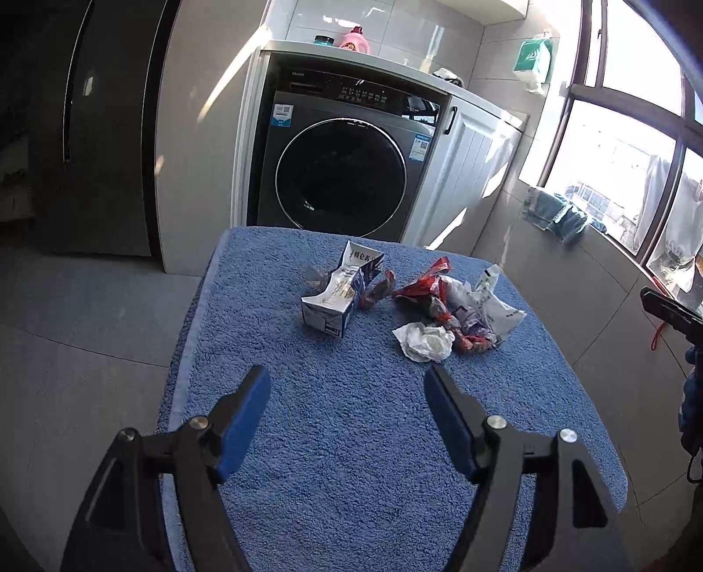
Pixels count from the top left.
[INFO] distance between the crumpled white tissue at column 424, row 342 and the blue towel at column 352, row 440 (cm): 14
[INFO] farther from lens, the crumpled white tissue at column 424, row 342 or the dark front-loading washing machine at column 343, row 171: dark front-loading washing machine
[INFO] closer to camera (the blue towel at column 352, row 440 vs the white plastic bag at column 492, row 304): blue towel
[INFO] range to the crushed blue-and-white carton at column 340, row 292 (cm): 30
